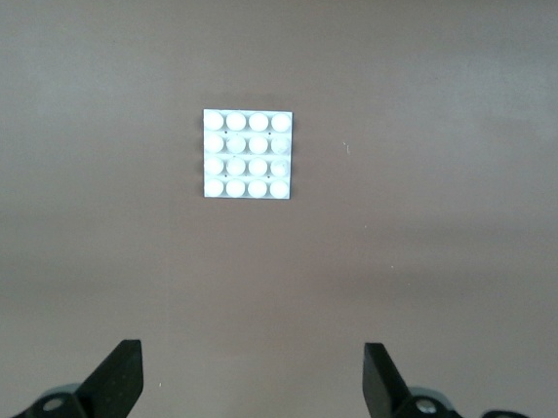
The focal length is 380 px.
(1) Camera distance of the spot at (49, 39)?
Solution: 0.523 metres
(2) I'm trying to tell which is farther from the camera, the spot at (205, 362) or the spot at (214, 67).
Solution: the spot at (205, 362)
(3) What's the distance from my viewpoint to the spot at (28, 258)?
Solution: 0.579 metres
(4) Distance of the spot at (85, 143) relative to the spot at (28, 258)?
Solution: 0.203 metres
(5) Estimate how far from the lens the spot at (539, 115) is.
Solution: 0.558 metres
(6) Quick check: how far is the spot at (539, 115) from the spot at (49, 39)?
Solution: 0.716 metres
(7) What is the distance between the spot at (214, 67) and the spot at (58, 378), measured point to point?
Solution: 0.559 metres
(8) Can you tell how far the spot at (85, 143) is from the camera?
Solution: 0.550 metres
